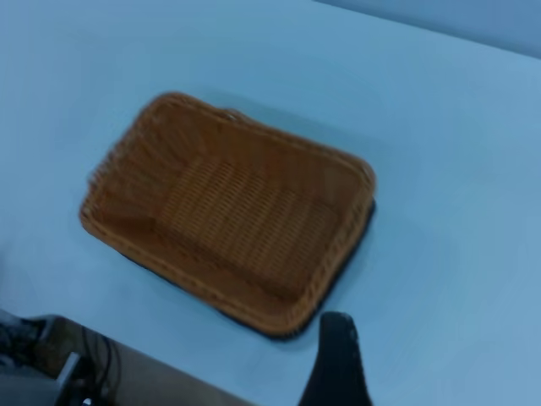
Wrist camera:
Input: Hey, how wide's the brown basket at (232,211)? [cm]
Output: 19.7cm
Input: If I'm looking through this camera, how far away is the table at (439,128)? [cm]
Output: 67.2cm
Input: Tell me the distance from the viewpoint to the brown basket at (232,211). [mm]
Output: 651mm
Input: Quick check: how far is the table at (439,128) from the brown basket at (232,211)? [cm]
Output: 29.0cm
